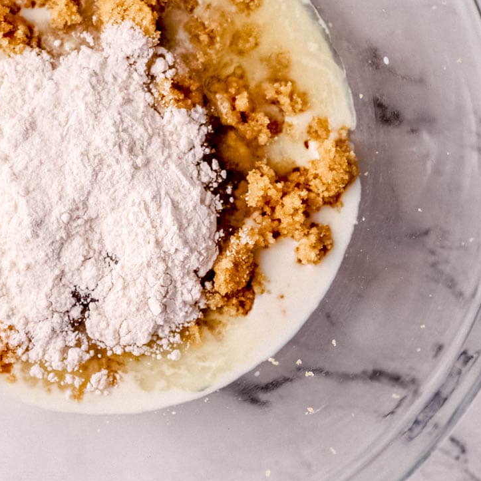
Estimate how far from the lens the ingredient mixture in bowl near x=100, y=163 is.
31.7 cm.
